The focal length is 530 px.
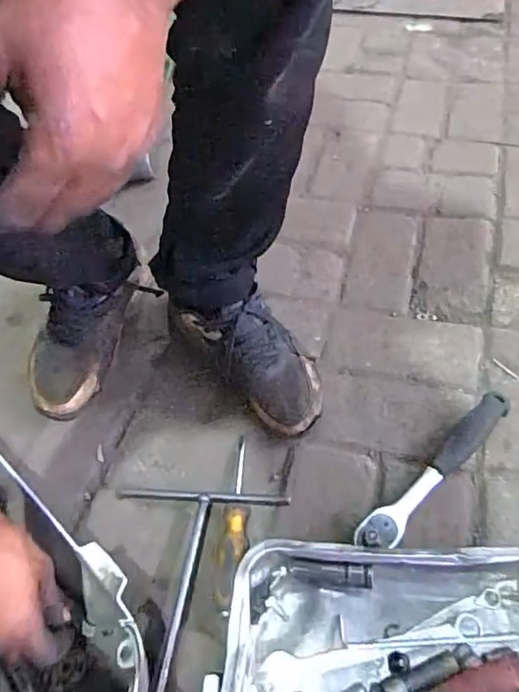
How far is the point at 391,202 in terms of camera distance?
0.874 metres

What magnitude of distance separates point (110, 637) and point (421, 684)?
0.930 feet

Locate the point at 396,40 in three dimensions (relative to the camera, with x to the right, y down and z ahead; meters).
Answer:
(0.316, -0.703, 1.164)

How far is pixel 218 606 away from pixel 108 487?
0.644 ft

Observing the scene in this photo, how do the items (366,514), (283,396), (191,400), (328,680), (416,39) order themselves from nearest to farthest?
(328,680), (366,514), (283,396), (191,400), (416,39)

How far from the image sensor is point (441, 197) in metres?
0.857

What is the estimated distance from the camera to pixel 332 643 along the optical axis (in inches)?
20.27

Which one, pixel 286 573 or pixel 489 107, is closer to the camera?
pixel 286 573

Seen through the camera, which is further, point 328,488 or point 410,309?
point 410,309

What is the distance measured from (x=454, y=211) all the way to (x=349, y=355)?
0.325 m

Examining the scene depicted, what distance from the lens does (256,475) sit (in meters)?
0.625

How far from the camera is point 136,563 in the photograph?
583 mm

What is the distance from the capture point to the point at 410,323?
73.1cm

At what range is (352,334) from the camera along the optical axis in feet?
2.423

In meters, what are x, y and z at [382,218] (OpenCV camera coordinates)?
(0.204, -0.212, 0.857)

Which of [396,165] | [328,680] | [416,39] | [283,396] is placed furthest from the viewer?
[416,39]

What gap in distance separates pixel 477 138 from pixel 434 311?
42.8cm

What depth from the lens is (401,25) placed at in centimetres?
119.4

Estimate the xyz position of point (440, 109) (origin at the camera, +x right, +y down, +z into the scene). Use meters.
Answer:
(0.357, -0.464, 0.995)

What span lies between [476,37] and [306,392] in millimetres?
1024

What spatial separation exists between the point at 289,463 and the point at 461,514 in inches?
7.75

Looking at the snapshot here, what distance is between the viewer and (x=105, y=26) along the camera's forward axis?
9.27 inches

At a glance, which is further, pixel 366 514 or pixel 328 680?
pixel 366 514
